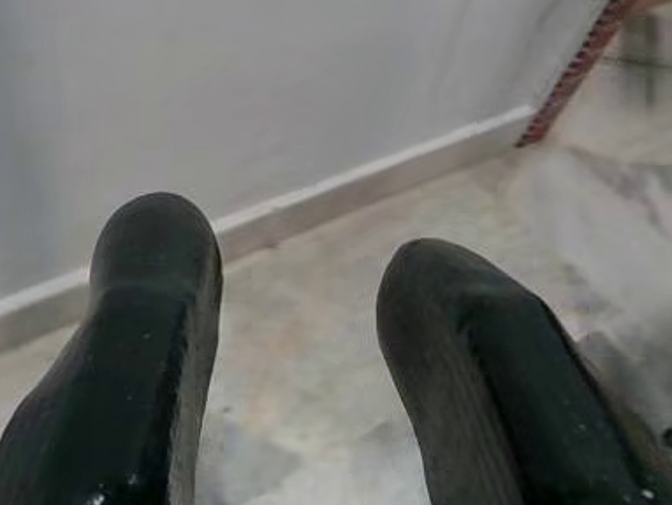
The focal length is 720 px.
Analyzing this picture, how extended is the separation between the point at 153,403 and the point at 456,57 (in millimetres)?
916

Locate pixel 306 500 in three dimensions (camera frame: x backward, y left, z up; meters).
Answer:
(-0.825, 0.035, -0.280)

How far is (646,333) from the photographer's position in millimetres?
1068

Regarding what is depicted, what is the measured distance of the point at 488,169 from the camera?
3.872ft

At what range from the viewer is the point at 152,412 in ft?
0.197

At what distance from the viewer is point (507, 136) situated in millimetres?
1176

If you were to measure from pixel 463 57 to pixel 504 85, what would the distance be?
0.488 feet

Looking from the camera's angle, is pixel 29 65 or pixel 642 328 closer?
pixel 29 65

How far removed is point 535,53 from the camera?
104.0 cm

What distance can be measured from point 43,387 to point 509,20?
948 mm

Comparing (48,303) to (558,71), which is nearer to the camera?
(48,303)

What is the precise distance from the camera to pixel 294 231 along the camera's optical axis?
999 mm

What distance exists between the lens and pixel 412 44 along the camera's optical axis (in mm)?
845

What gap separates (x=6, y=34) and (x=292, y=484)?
22.48 inches

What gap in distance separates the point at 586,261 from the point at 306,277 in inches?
17.27

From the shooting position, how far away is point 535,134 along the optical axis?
122.2 cm

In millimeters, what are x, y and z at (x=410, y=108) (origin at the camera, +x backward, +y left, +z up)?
(-953, -97, 191)

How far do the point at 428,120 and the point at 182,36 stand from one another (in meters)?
0.473

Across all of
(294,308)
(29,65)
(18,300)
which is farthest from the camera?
(294,308)

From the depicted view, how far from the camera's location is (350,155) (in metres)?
0.960

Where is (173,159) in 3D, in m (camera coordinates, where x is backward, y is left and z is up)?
(-0.750, 0.175, 0.100)

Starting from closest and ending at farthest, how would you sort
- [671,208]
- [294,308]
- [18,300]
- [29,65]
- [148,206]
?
[148,206]
[29,65]
[18,300]
[294,308]
[671,208]

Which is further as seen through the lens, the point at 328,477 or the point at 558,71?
the point at 558,71
